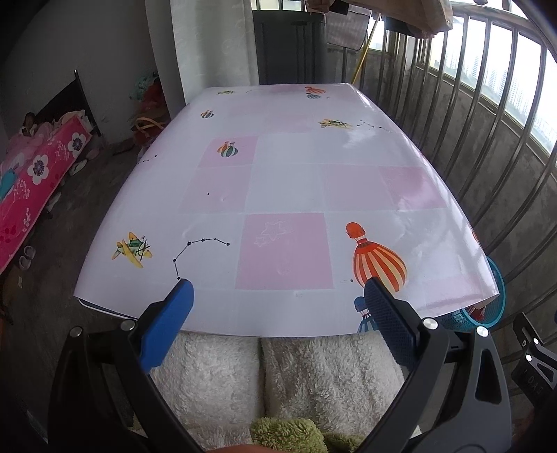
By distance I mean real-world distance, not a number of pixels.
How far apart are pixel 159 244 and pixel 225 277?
10.1 cm

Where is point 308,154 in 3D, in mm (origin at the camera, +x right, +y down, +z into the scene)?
(47, -115, 332)

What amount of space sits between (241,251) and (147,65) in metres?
1.94

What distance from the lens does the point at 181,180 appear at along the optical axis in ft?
1.01

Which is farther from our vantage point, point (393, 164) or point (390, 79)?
point (390, 79)

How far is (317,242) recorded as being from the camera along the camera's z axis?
229mm

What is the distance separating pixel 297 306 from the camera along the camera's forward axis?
0.19m

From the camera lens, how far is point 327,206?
261 millimetres

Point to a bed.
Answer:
(35, 181)

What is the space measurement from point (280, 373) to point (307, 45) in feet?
3.62

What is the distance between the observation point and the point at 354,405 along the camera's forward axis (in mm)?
144

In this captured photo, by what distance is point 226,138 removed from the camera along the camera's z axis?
381 mm

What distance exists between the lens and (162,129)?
108.9 cm

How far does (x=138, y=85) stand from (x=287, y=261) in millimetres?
1736

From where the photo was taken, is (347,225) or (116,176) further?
(116,176)

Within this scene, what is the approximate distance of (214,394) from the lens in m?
0.16

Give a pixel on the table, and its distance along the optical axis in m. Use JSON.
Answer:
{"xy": [279, 181], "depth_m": 0.293}

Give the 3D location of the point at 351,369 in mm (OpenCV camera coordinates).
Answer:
(69, 138, 168)

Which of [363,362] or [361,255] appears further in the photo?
[361,255]
